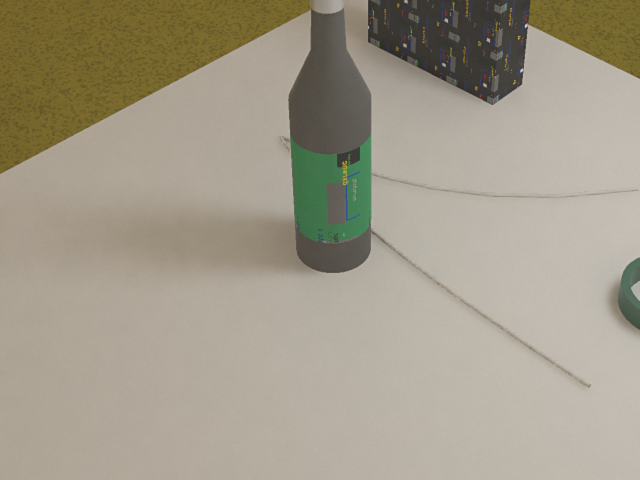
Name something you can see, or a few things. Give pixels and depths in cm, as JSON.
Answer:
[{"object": "bottle", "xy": [331, 149], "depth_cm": 112.1}]

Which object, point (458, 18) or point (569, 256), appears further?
point (458, 18)

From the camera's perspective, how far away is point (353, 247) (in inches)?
47.62

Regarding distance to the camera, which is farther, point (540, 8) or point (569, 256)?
point (540, 8)

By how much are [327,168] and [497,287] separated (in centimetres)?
21.2

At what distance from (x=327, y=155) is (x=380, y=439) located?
25.9 cm

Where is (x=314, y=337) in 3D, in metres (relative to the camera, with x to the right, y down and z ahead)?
(-0.005, 0.092, 1.162)

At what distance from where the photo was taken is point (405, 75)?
1473mm

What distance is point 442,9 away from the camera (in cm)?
140.2

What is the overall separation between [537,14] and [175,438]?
2.455 metres

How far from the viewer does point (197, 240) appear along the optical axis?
1.266 metres

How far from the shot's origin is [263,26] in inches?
129.54

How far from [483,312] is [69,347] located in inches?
15.43

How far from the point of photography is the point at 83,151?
138.1 cm

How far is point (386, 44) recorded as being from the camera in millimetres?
1503

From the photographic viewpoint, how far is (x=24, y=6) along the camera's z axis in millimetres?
3397

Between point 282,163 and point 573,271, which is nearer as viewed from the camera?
point 573,271

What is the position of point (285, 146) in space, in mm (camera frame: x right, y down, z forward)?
(-38, -104, 1373)
